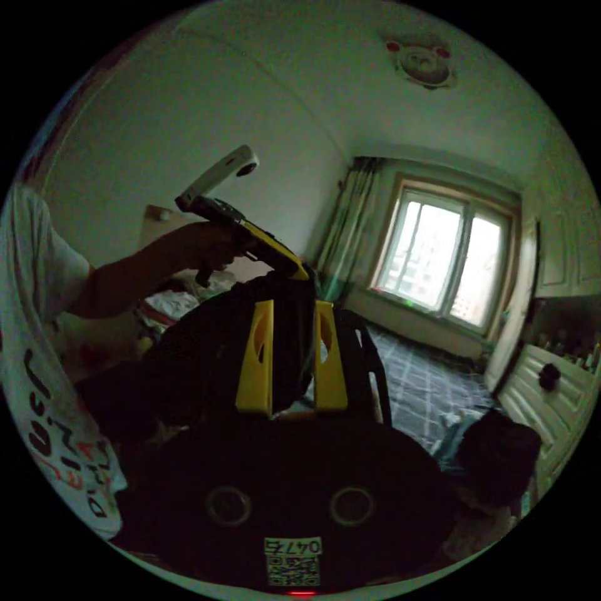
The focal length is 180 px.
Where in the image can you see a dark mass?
(207,357)

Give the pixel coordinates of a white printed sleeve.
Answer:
[59, 272]

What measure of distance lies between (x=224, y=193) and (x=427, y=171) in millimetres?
2493

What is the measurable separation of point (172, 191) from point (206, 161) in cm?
35.1

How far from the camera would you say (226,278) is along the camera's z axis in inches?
53.50

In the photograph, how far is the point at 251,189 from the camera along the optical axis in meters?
1.365

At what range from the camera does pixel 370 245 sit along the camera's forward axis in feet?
6.930

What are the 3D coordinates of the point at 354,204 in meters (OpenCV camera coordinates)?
(0.710, -1.360, 2.130)

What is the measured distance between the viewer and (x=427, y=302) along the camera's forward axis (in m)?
1.954

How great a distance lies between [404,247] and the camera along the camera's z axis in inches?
84.54

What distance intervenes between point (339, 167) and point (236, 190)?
1656 millimetres

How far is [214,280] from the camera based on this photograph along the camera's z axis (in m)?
1.228

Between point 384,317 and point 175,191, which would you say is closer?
point 175,191

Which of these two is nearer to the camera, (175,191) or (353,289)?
(175,191)

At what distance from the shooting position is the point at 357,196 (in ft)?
6.973

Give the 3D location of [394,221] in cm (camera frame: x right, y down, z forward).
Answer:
(124.2, -112.4, 206.2)

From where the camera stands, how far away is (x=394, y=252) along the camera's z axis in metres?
2.206

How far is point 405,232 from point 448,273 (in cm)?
81.8
